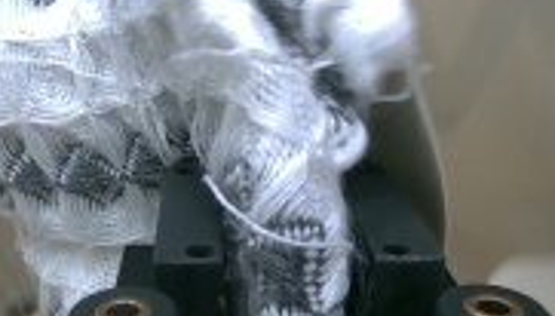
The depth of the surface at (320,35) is 0.092 meters.
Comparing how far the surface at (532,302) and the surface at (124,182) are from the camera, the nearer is the surface at (532,302).
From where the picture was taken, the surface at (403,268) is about 0.080 meters away.
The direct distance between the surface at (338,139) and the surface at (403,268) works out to 0.020 meters.
